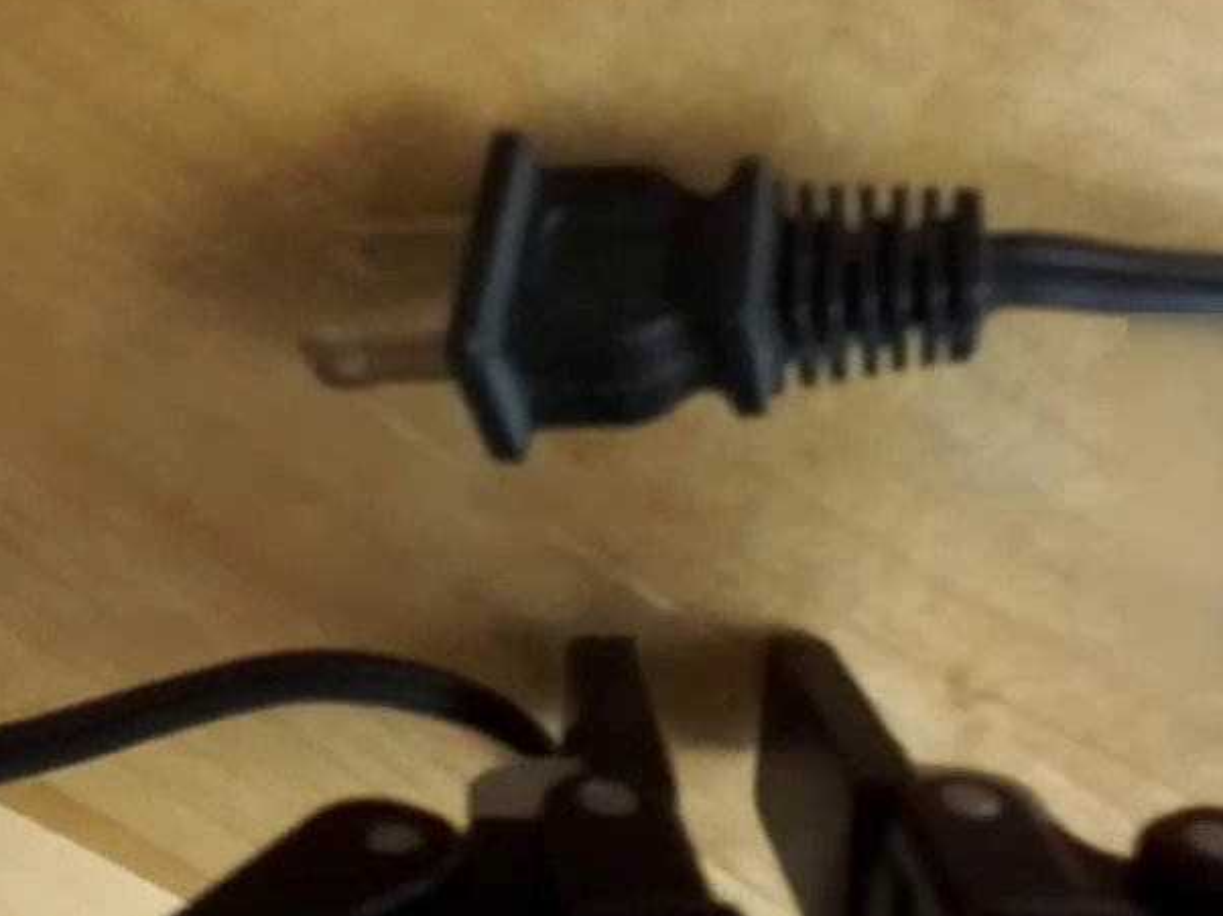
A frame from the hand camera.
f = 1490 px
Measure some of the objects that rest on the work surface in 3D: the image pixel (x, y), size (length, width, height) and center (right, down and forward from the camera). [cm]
black power plug: [586, 295]; [5.2, 2.2, 2.6]; [0.4, -1.6, 13.4] cm

